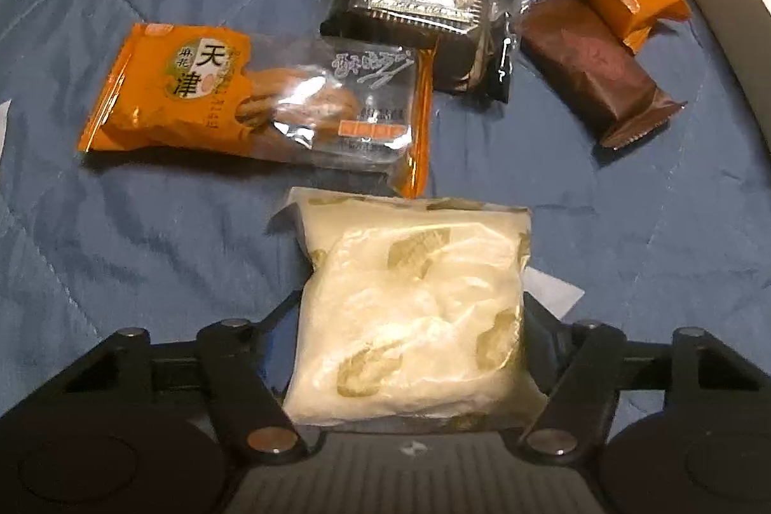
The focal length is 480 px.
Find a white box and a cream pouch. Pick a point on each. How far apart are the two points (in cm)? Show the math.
White box: pixel (750, 33), depth ≈ 20.5 cm
Cream pouch: pixel (413, 300), depth ≈ 13.2 cm
Difference across the image ≈ 22.5 cm
Depth difference = 20.5 - 13.2 = 7.3 cm
Straight-line distance = √(difference across the image² + depth difference²) = √(22.5² + 7.3²) = 23.7 cm
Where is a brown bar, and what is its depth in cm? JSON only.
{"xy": [592, 64], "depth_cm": 19.8}
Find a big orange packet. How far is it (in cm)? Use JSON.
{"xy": [222, 96], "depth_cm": 14.7}
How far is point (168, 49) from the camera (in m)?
0.154
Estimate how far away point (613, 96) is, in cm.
19.2
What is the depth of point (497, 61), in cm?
18.5
